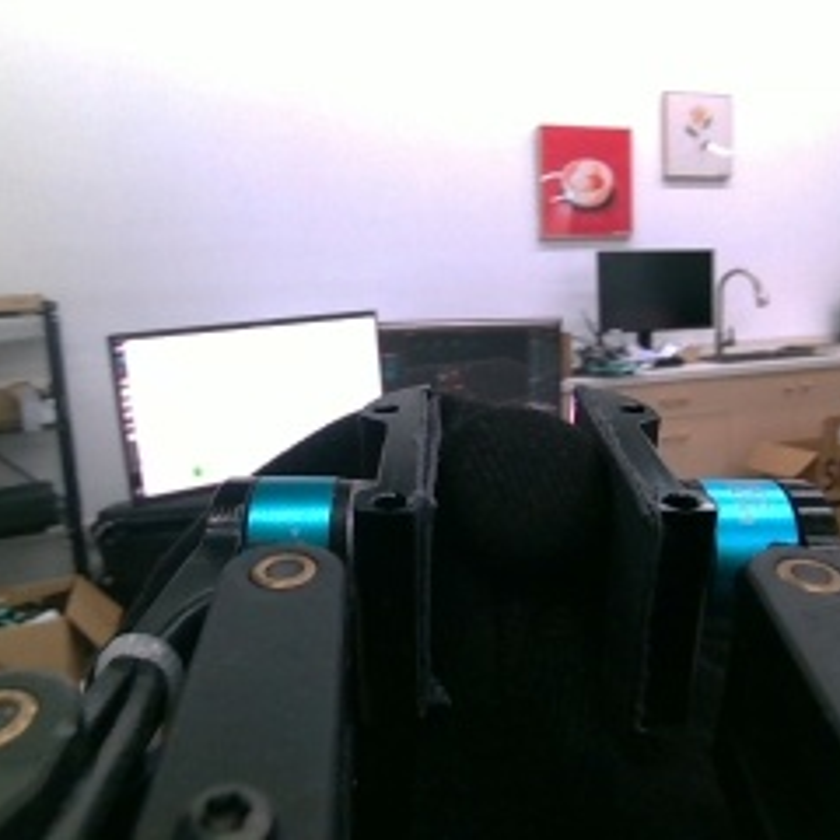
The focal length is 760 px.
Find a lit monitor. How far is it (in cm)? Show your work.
Location: (246, 397)
Opposite edges: (120, 416), (378, 392)
Size in pixels = sqrt((378 - 120)^2 + (416 - 392)^2) = 259 px
Actual size ≈ 58.1 cm
Depth = focal length * actual size / size in pixels = 760 * 58.1 / 259 = 170.5 cm
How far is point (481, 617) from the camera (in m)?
0.093
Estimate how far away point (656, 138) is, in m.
3.466
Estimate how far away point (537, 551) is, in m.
0.094
